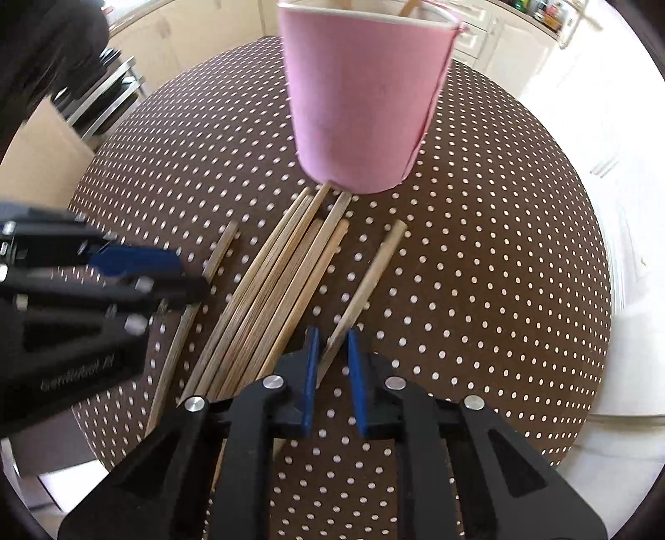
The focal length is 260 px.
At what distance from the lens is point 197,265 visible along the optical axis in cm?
10.5

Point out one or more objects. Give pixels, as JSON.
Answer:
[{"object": "cardboard box", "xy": [41, 157]}, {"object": "brown dotted tablecloth", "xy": [478, 249]}, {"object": "metal rack", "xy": [104, 95]}, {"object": "pink paper cup", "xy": [361, 103]}]

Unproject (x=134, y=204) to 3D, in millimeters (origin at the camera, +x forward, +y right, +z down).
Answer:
(116, -118, -40)

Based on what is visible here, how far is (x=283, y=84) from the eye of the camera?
5.69 inches

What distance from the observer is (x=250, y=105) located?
13.7 cm

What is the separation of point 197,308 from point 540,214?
0.191 metres

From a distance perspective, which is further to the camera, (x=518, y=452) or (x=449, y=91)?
(x=449, y=91)

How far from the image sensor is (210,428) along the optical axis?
0.060m

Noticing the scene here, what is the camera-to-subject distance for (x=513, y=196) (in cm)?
11.7

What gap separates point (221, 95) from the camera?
0.475 ft

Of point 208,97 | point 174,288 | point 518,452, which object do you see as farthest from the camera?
point 208,97

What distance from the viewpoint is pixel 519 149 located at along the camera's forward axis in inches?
5.08

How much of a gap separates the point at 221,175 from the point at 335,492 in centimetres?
16.0

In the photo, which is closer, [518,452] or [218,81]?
[518,452]

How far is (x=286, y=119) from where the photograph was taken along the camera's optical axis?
131mm

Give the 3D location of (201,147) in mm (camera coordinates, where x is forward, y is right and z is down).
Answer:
(126, -78, -74)

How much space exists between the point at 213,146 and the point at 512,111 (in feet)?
0.760

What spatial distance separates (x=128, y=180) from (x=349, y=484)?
21.2cm
